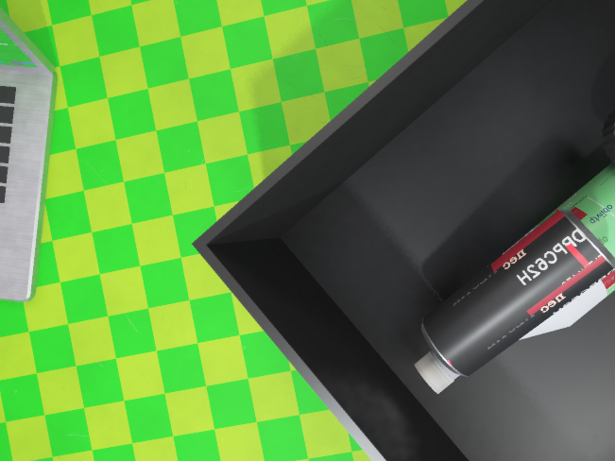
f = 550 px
Q1. Would you say the surface at 1,134 sits under 0.28m away from the camera? Yes or no?
A1. no

Q2. Depth to the can at 517,293, please. Round it.
A2. roughly 0.36m

Q3. Please report how much more distance separates the camera from the surface at 149,27 than from the surface at 519,323. Round it.
A3. roughly 0.16m

Q4. How far is the surface at 418,249 from me, looking through this camera? Round it.
A4. roughly 0.49m

Q5. So how far away from us is the surface at 272,426 in this picture? Round it.
A5. roughly 0.51m

Q6. What's the z-distance of the surface at 439,115 from the camera? Round it.
A6. roughly 0.49m

